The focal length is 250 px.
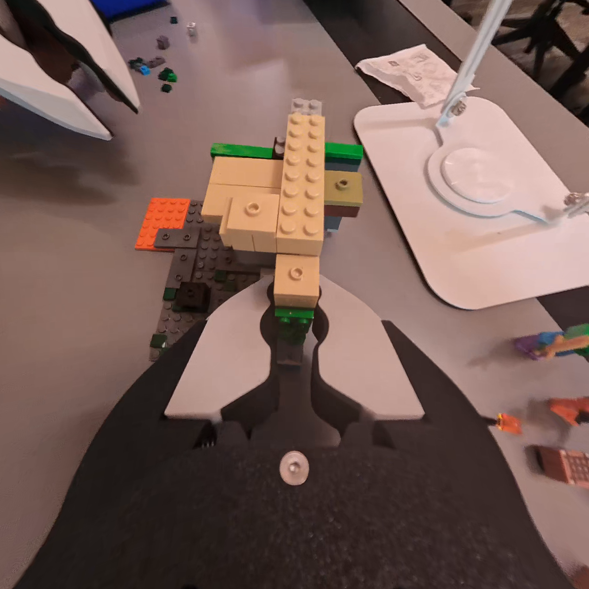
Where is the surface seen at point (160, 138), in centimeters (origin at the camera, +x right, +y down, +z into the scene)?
(-12.7, -14.7, 23.3)

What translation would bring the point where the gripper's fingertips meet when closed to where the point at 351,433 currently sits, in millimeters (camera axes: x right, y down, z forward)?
(13, 41, -86)

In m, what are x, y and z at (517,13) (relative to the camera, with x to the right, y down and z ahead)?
(1.709, -2.150, 1.889)

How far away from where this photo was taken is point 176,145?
23.0 cm

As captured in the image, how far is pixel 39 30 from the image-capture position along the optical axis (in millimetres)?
161

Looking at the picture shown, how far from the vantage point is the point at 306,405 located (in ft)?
0.500

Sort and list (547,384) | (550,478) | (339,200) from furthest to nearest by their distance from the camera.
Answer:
(547,384)
(550,478)
(339,200)

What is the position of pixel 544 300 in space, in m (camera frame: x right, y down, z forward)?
(0.189, 0.005, 0.186)

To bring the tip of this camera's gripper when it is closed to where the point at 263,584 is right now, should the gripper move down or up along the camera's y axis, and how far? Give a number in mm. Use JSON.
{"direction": "down", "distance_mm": 52}

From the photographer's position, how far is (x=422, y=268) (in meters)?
0.188

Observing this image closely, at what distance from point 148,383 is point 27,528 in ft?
0.469

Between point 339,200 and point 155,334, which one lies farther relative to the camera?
point 155,334

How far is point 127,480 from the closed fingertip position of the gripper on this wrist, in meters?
0.110

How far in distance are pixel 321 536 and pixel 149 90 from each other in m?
0.369

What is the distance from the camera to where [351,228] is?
0.669 feet

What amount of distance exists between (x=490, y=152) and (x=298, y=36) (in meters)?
0.271

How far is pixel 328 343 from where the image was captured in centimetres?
8.4

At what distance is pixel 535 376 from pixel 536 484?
6.3cm

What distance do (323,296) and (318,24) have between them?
411 mm

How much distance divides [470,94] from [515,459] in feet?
1.170

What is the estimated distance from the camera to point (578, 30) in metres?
1.735

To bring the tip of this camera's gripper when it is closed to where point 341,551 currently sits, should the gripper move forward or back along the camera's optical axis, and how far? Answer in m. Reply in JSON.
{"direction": "back", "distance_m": 0.104}

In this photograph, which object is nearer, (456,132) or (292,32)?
(456,132)

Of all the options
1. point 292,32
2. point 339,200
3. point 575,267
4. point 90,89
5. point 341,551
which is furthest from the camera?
point 292,32

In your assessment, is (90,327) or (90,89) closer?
(90,327)

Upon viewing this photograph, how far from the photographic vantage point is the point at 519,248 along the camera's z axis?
198 mm

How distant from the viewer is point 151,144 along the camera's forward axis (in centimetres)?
22.9
